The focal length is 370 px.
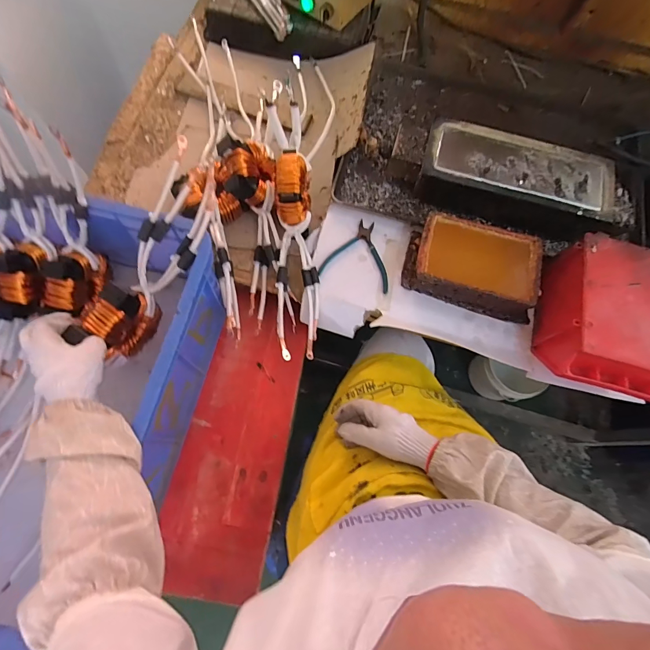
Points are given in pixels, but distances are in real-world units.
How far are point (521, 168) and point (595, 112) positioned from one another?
0.381 meters

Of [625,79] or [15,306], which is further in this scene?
[625,79]

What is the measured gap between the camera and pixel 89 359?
1.496 ft

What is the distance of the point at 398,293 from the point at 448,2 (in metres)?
0.789

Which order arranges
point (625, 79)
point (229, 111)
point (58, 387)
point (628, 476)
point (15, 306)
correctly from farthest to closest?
point (628, 476), point (625, 79), point (229, 111), point (15, 306), point (58, 387)

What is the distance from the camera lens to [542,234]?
27.80 inches

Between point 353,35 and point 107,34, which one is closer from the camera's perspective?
point 353,35

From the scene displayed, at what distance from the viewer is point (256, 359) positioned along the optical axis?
2.236ft

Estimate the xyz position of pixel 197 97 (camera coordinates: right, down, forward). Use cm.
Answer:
(-27.7, -49.4, 80.4)

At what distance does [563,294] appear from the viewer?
59.7cm

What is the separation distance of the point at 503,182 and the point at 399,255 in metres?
0.217

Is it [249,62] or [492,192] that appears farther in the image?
[249,62]

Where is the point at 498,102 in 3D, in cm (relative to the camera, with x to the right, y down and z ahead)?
(38.9, -49.9, 83.2)

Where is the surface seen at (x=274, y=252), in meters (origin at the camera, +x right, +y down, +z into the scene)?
(-0.091, -0.131, 0.667)

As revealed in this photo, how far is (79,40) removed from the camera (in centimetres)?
121.4

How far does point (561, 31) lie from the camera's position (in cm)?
90.1

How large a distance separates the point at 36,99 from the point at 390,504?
154.9cm

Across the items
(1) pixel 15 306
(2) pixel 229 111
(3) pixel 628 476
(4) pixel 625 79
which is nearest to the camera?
(1) pixel 15 306

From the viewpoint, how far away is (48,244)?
1.945ft

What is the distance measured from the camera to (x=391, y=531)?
0.964 ft

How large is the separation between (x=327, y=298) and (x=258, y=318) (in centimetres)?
12.9

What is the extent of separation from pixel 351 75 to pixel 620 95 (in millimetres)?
641

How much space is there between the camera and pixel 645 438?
3.882ft
